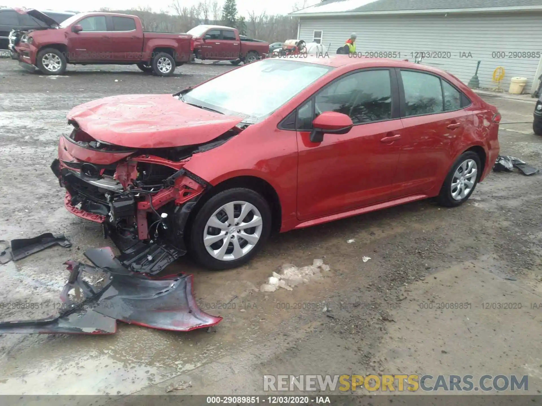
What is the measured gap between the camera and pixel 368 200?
412 cm

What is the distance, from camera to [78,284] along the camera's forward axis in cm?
285

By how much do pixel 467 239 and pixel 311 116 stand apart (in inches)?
86.7

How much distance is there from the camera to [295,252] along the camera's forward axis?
12.6ft

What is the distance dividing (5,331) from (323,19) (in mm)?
25326

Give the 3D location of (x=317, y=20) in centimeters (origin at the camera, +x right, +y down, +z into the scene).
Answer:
(277, -1095, 2505)

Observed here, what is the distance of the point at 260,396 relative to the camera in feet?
7.77

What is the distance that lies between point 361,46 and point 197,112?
69.1 ft

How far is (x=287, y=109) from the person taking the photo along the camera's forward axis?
3.45 m

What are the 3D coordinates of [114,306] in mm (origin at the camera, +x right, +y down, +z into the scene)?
(-1036, 688, 2762)

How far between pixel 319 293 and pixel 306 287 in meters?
0.12

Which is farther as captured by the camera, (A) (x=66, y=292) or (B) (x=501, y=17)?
(B) (x=501, y=17)

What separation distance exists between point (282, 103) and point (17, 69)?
1323 centimetres

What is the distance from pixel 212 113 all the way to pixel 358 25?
837 inches

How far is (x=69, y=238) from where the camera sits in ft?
12.2

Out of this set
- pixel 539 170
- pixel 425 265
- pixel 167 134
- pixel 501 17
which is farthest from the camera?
pixel 501 17

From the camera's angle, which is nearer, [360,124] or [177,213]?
[177,213]

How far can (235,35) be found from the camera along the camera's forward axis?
20547mm

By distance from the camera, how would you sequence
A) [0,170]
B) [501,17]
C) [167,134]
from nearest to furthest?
[167,134]
[0,170]
[501,17]

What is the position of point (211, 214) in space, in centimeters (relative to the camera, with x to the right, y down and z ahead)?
(-45, 9, 315)

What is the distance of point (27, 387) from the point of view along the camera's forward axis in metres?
2.26

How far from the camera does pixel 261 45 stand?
2145 centimetres
